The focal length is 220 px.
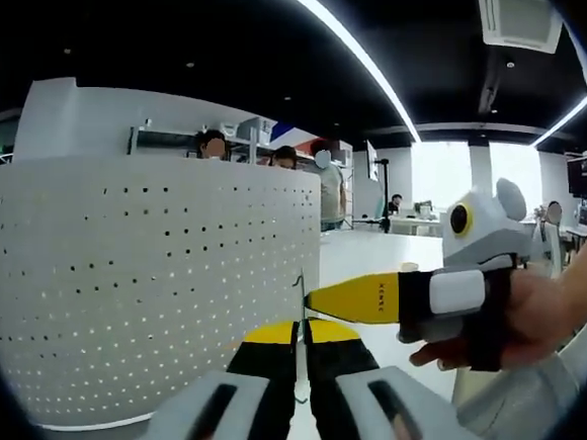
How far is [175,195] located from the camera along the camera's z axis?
22.8 centimetres

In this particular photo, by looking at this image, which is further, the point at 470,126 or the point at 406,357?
the point at 470,126

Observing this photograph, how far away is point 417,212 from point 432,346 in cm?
396.9

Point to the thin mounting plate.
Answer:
(302, 356)

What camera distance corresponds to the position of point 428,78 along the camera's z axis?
2280 millimetres

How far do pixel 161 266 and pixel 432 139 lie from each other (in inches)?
234.73

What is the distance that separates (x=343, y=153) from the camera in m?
4.755

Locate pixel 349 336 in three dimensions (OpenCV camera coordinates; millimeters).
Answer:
(24, 51, 81)

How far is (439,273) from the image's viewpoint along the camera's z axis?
89mm

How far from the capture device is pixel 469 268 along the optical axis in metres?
0.082

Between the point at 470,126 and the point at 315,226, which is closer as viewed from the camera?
the point at 315,226

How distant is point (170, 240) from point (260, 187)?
0.161 metres

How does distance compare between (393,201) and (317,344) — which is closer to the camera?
(317,344)

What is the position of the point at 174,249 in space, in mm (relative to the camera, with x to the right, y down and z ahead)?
(-144, 36, 230)

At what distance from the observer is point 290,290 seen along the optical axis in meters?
0.406

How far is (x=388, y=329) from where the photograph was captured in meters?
0.448

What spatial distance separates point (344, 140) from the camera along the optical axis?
5.143 m

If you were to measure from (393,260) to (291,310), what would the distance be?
2.699 ft
